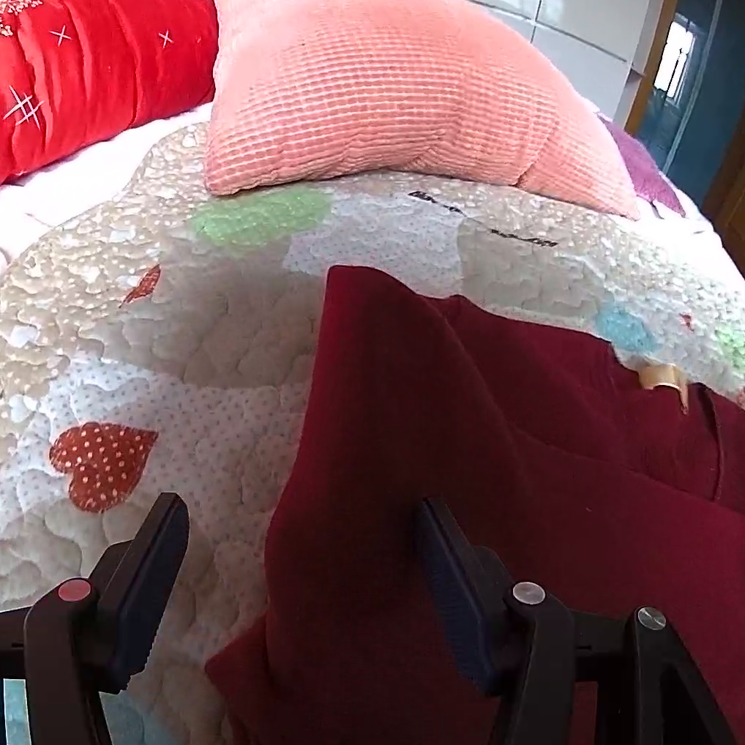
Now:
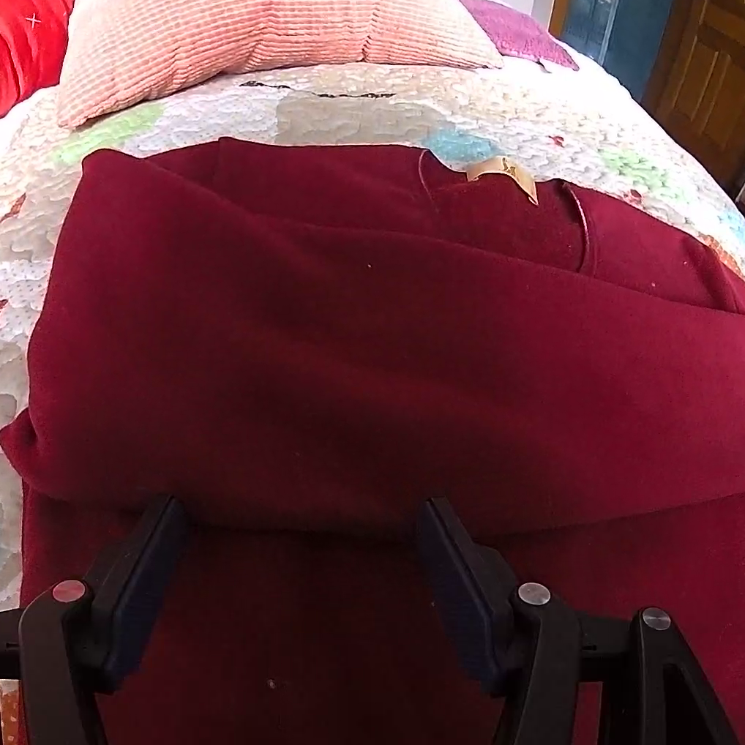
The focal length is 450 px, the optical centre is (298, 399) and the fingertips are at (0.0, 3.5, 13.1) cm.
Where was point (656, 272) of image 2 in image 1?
out of view
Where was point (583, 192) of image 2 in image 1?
[717, 400]
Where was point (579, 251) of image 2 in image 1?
[716, 473]
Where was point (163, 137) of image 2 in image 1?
[337, 245]
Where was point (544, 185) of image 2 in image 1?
[691, 391]
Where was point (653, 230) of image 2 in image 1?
out of view
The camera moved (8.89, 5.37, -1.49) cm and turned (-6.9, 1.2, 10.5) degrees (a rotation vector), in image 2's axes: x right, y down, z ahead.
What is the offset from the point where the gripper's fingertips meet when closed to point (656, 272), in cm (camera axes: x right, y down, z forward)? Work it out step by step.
Match in image 1: out of view, so can't triangulate
Depth ≈ 18.1 cm
Right of the camera ≈ 19.7 cm
Down from the camera ≈ -7.0 cm
Offset = (right, down, depth) - fingertips = (19.7, -7.0, 18.1) - (0.0, 3.5, 13.1) = (19.7, -10.5, 5.0) cm
If I closed now, would that point be between the fingertips? no
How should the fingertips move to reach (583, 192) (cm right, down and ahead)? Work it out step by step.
Match in image 1: (717, 400)
Lens distortion: too large to triangulate
Depth ≈ 20.9 cm
Right of the camera ≈ 17.1 cm
Down from the camera ≈ -12.4 cm
Offset = (right, down, depth) - fingertips = (17.1, -12.4, 20.9) - (0.0, 3.5, 13.1) = (17.1, -15.9, 7.8) cm
If I closed now, would that point be between the fingertips? no
